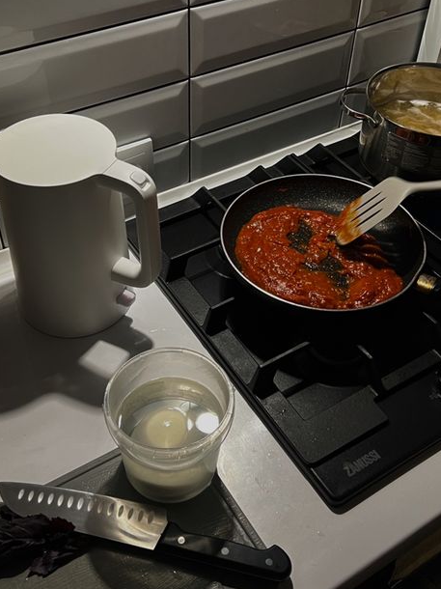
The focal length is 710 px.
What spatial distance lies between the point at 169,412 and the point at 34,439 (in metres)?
0.15

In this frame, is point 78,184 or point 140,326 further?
point 140,326

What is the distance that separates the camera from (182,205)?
3.42 ft

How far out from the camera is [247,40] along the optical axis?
999 mm

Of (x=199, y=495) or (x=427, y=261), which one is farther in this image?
(x=427, y=261)

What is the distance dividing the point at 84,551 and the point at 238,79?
673mm

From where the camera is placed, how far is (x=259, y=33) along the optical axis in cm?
100

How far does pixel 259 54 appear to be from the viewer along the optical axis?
1032mm

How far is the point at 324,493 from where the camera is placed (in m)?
0.74

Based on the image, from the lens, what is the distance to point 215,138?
109 centimetres

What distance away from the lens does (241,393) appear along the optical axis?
0.83 metres

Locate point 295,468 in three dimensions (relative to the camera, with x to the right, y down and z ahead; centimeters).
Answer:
(8, 18, 77)

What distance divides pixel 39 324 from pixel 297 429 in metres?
0.34

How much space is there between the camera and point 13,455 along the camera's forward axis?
0.77m

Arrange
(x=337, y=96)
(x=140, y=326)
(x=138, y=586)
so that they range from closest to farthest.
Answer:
1. (x=138, y=586)
2. (x=140, y=326)
3. (x=337, y=96)

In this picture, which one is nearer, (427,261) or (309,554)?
(309,554)

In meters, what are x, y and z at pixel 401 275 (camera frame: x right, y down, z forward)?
(0.23, -0.02, 0.92)

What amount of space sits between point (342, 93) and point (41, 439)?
2.45ft

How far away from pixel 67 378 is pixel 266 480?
0.85 feet

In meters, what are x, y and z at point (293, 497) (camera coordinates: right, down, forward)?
(0.07, 0.21, 0.75)

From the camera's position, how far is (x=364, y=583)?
32.3 inches

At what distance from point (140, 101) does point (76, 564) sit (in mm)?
584

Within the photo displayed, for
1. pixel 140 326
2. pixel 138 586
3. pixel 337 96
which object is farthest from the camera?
pixel 337 96
